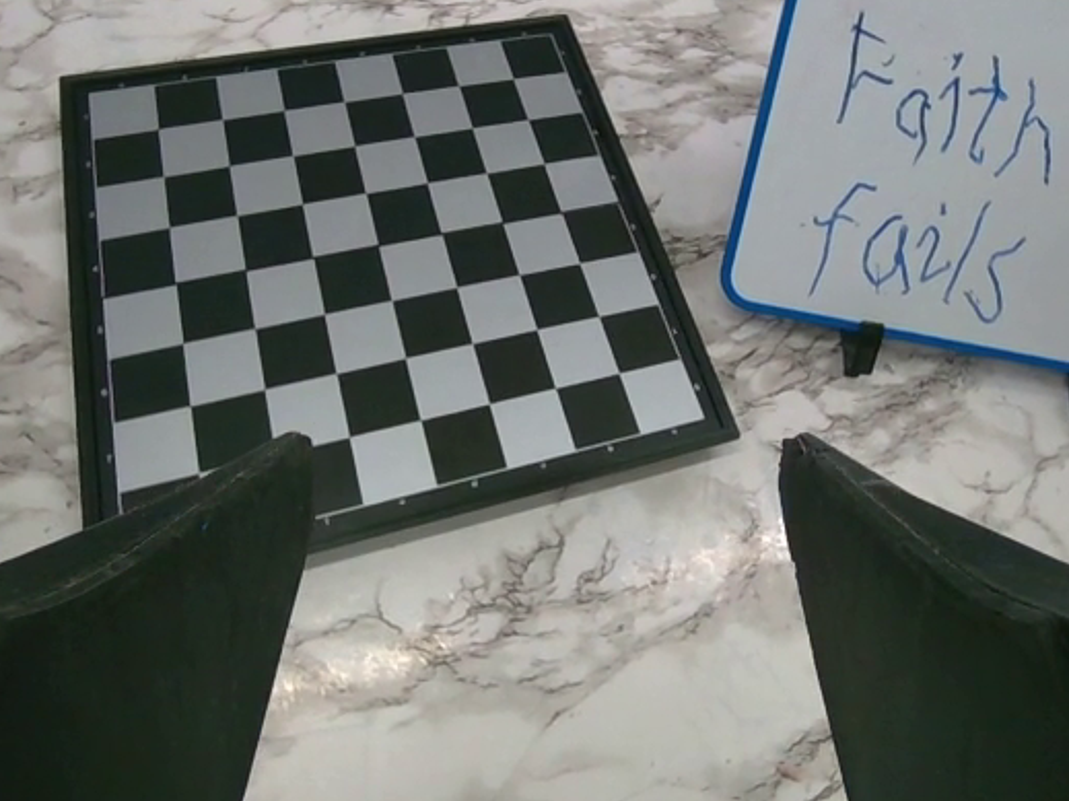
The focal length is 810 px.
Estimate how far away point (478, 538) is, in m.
0.406
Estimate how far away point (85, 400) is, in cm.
39.1
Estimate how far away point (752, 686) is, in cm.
39.0
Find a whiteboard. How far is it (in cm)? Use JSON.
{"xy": [993, 169], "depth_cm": 43.3}
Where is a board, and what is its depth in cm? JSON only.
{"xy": [380, 248], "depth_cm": 44.9}
